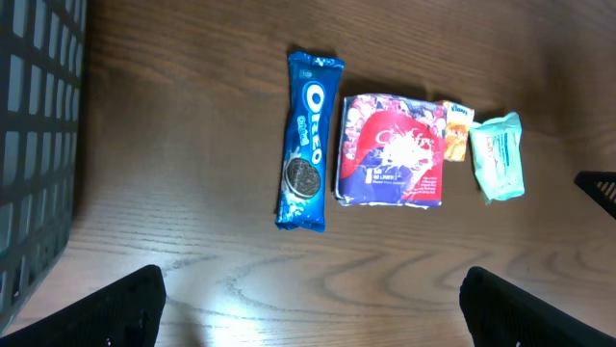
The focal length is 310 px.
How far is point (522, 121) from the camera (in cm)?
48.5
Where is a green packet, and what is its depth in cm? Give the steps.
Location: (497, 134)
Opposite edges: (494, 119), (504, 199)
Size in the image = sqrt((504 - 494)**2 + (199 - 119)**2) = 81 px
True size ~ 11.5 cm
Distance = focal length * true size / size in the image = 310 * 11.5 / 81 = 44.0 cm
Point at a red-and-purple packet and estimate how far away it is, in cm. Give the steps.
Location: (392, 138)
Opposite edges: (387, 205), (395, 95)
Size in the image = sqrt((395 - 387)**2 + (205 - 95)**2) = 110 px
True size ~ 12.3 cm
Distance = focal length * true size / size in the image = 310 * 12.3 / 110 = 34.7 cm
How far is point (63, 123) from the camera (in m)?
0.233
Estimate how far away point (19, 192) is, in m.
0.169
